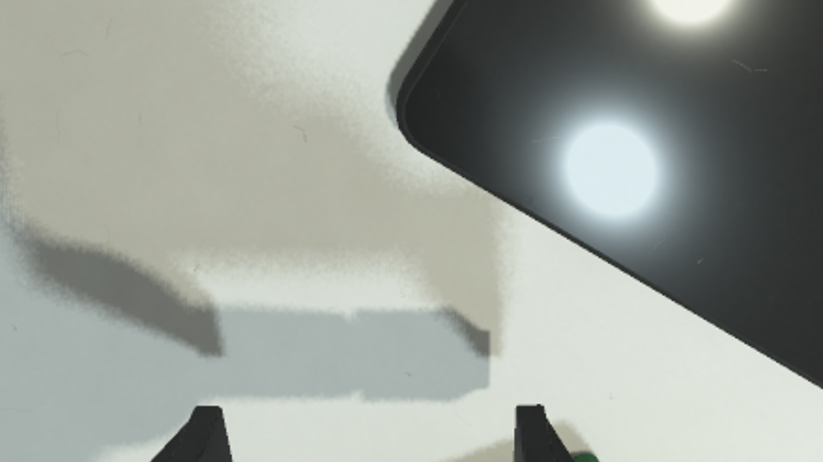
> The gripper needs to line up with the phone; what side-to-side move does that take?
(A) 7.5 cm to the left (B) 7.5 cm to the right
B
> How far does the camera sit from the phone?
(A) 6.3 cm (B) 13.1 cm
B
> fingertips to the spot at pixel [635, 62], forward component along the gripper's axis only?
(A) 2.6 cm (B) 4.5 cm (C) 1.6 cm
C
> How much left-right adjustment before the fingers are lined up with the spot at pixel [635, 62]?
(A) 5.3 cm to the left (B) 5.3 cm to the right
B
